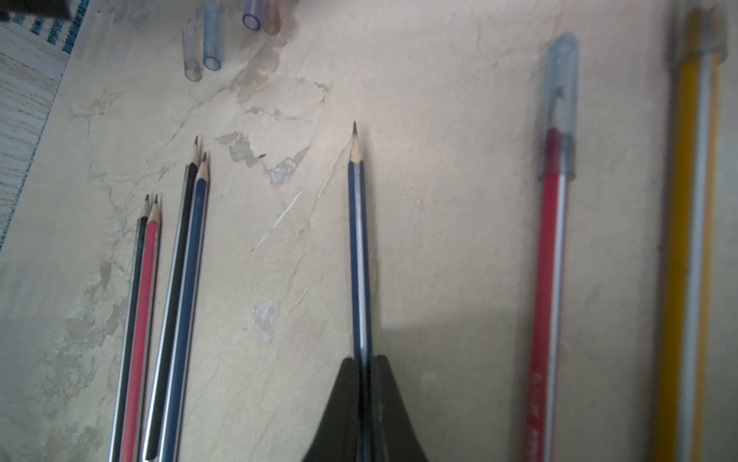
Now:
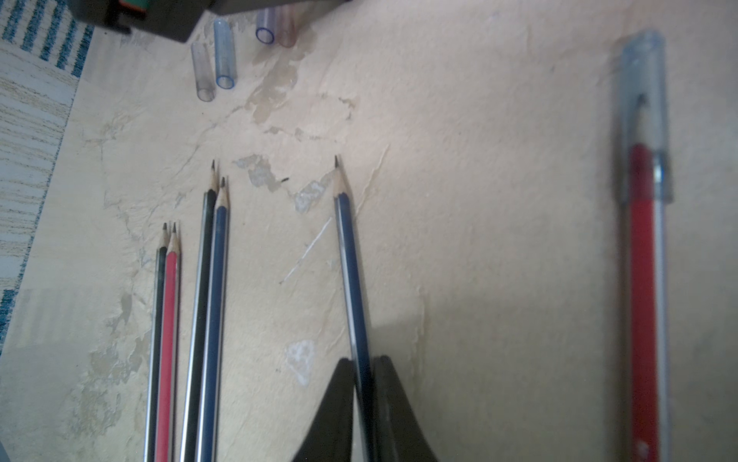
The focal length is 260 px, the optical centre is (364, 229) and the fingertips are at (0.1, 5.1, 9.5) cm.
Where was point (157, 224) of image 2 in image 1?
[140, 196]
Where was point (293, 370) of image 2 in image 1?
[258, 328]
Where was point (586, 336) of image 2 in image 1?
[505, 292]
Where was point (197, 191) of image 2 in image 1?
[180, 166]
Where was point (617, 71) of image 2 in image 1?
[544, 69]
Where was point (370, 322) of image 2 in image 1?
[329, 283]
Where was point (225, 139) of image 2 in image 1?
[209, 117]
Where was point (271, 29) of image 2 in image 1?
[258, 16]
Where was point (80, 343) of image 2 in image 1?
[57, 311]
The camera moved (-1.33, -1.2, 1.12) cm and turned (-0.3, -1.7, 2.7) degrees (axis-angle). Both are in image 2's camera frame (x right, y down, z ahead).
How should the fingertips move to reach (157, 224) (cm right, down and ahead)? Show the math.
Match in image 1: (140, 196)
Lens distortion: small, but non-square pixels can throw off triangulation
Estimated depth ≈ 18.0 cm
Right of the camera = (x - centre x) * depth / focal length = (157 - 364) * 18.0 / 260 = -14.3 cm
Down from the camera = (y - centre y) * depth / focal length = (224 - 229) * 18.0 / 260 = -0.3 cm
Offset = (right, down, depth) - fingertips = (-14.3, -0.3, 18.0) - (0.1, 5.1, 9.5) = (-14.4, -5.4, 8.5) cm
If I closed now, would that point be between the fingertips? no
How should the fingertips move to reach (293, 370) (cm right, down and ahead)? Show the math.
Match in image 1: (258, 328)
Lens distortion: small
With the camera's turn undone = (258, 328) rotated by (0.3, 1.7, -2.7) degrees = (272, 330)
Shift in y = 330 - 370 = -40 px
Pixels from centre = 330 - 229 = 101 px
Depth = (focal length * move down - pixels from centre * move ahead) / shift = (260 * (-1.2) - 101 * 1.12) / (-40) = (-312 - 113.12) / (-40) = -425.12 / (-40) = 10.6 cm
Right of the camera ≈ -2.9 cm
Down from the camera ≈ 5.4 cm
Offset = (right, down, depth) - fingertips = (-2.9, 5.4, 10.6) - (0.1, 5.1, 9.5) = (-3.0, 0.3, 1.1) cm
If I closed now, would that point be between the fingertips? maybe
